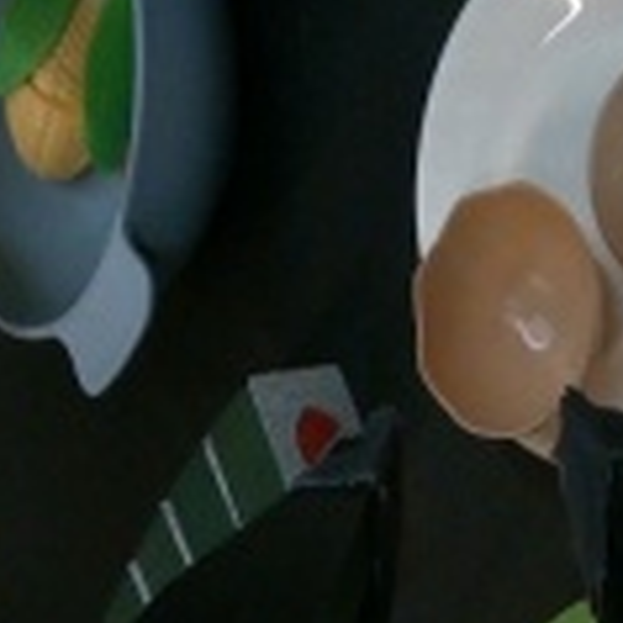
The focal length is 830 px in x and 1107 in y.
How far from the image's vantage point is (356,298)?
0.27 m

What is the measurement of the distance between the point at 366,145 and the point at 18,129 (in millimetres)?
148

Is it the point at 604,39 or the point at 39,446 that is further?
the point at 39,446

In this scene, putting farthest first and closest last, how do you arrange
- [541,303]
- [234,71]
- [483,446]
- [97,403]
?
1. [97,403]
2. [234,71]
3. [483,446]
4. [541,303]

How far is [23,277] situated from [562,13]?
0.705 feet

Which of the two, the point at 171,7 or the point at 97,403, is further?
the point at 97,403

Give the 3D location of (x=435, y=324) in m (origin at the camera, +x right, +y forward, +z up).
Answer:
(0.031, 0.205, -0.002)

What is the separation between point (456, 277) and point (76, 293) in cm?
17.2

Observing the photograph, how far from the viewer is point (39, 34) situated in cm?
32.4

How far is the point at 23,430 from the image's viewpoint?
424 mm

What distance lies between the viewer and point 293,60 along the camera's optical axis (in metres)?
0.29

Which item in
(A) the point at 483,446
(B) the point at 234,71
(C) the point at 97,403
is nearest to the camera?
(A) the point at 483,446

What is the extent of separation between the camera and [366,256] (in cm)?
26.4

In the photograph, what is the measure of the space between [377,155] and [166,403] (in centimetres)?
12.8

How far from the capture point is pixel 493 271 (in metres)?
0.20

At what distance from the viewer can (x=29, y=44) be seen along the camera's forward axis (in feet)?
1.07

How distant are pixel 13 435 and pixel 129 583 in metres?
0.17

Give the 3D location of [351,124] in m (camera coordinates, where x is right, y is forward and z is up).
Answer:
(0.013, 0.270, 0.045)

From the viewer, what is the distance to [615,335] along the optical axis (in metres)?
0.20

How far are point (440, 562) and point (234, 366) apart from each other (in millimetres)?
104

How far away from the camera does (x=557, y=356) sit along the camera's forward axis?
194 millimetres

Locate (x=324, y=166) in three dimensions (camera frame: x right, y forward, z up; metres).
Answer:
(0.005, 0.279, 0.036)

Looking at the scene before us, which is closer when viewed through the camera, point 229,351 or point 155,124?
point 155,124
